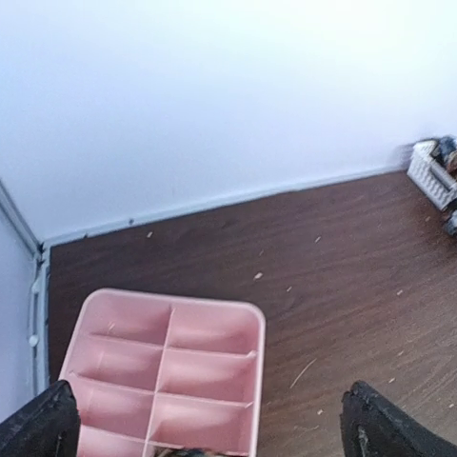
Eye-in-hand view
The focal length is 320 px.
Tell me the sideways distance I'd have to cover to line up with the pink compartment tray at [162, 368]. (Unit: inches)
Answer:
2.2 inches left
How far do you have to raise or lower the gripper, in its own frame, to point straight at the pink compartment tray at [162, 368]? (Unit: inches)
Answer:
8.0 inches down
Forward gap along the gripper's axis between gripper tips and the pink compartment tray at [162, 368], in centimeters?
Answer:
around 19.9 centimeters
